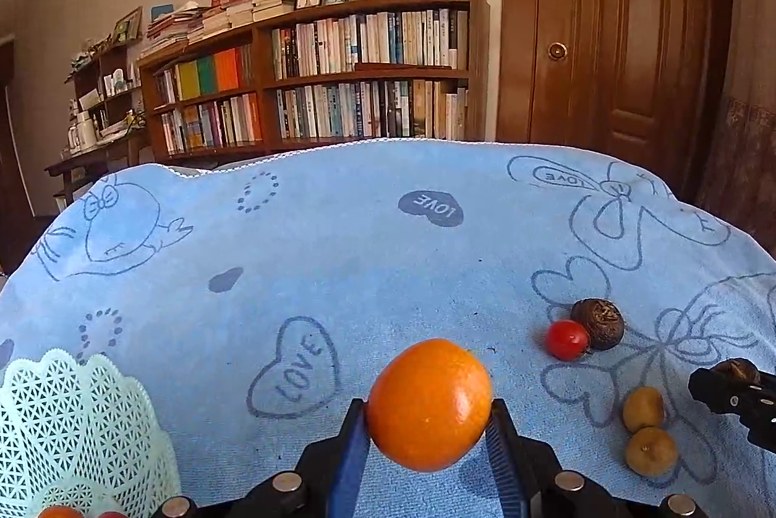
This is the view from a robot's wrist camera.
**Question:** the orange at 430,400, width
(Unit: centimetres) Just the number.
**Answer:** 4.0

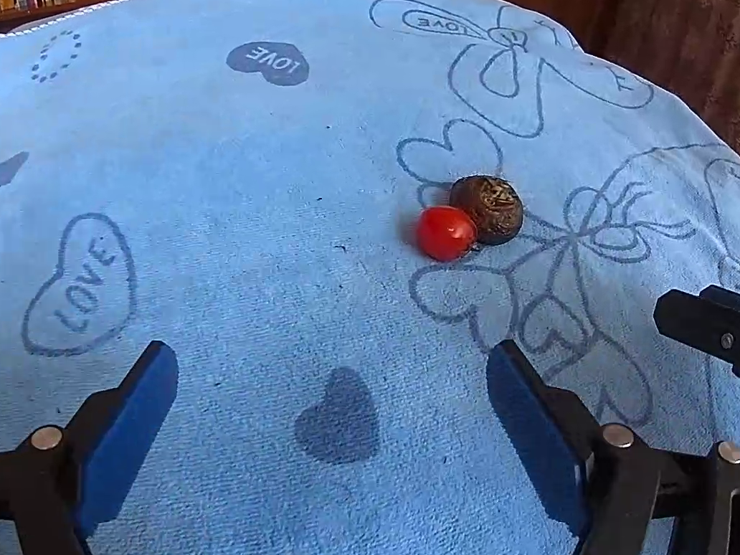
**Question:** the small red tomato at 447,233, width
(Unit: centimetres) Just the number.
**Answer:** 2.8

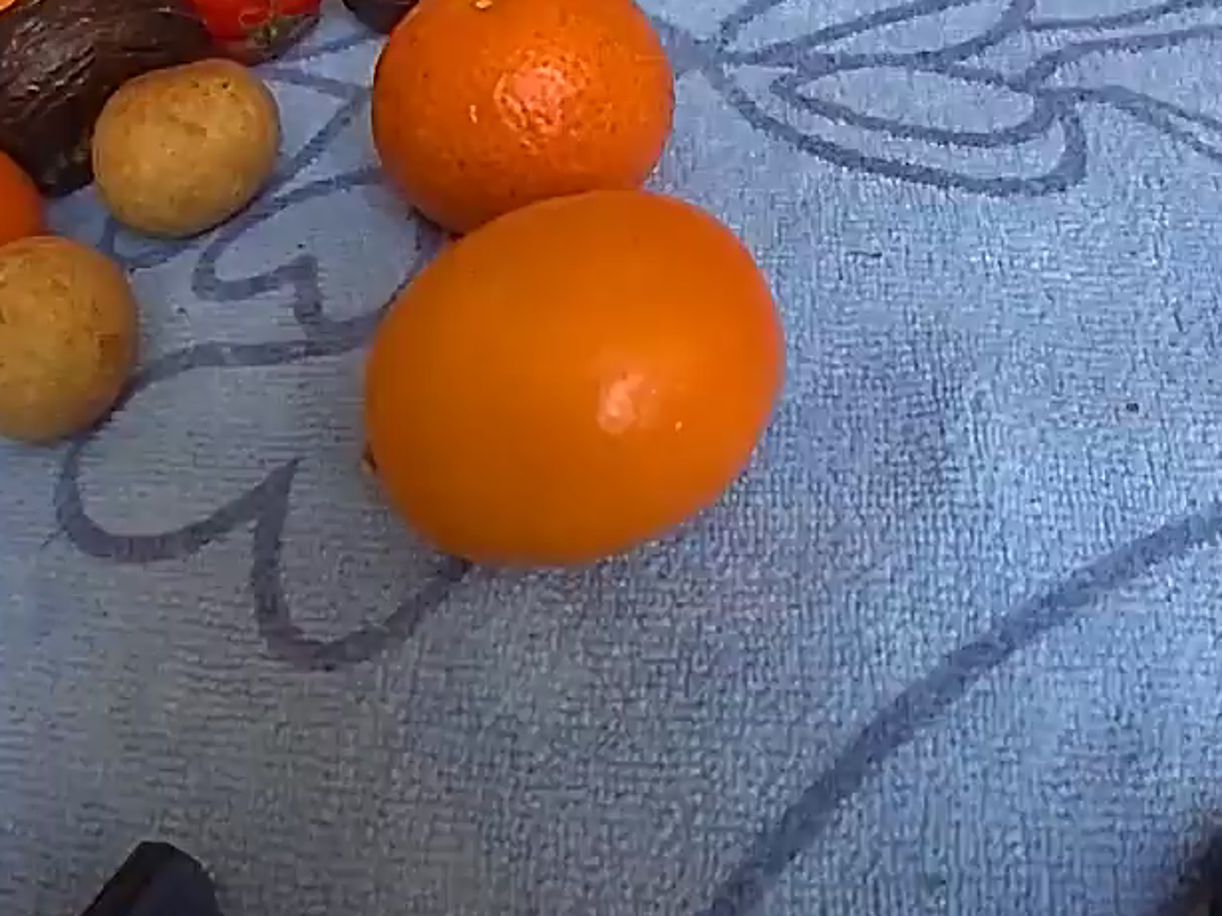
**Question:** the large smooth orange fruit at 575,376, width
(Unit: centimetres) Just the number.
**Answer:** 4.3

